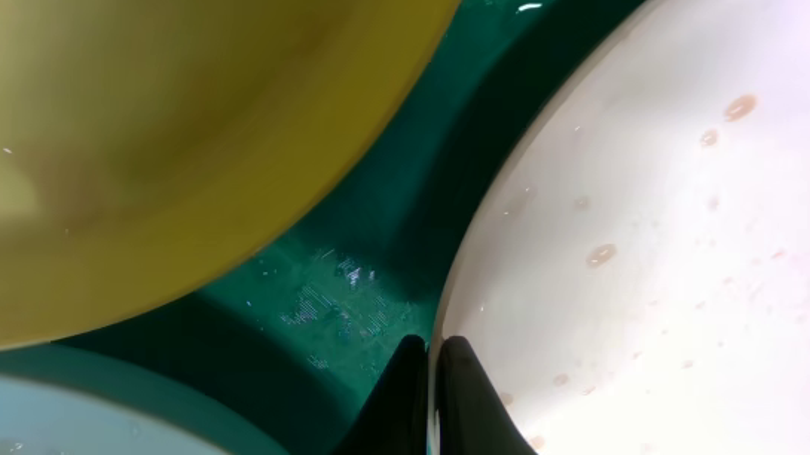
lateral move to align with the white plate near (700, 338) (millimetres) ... right: 66
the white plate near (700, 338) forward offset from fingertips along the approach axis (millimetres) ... 18
